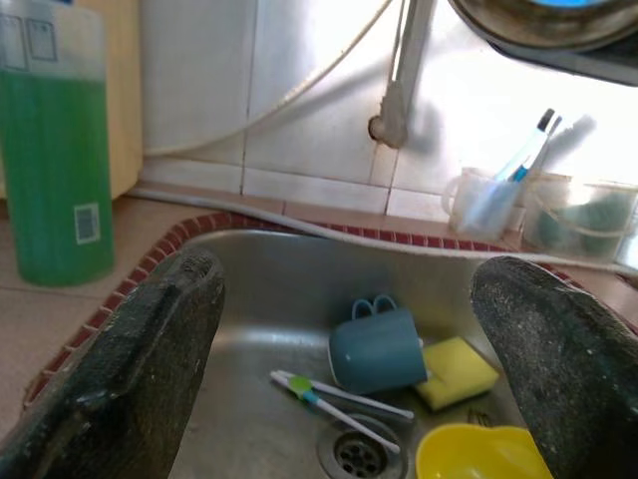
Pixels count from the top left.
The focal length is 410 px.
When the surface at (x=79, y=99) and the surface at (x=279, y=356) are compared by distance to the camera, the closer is the surface at (x=79, y=99).
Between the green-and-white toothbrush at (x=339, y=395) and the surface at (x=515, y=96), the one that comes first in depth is the green-and-white toothbrush at (x=339, y=395).
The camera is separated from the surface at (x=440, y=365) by 461 mm.
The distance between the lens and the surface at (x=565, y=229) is 439 mm.
